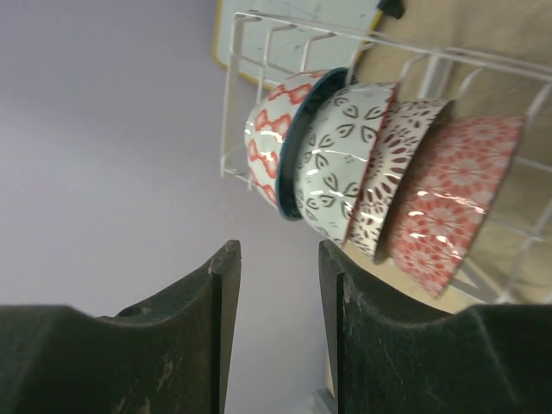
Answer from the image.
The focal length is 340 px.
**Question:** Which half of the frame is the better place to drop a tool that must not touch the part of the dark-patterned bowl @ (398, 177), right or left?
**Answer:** left

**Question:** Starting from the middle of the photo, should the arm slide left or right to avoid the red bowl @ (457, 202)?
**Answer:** left

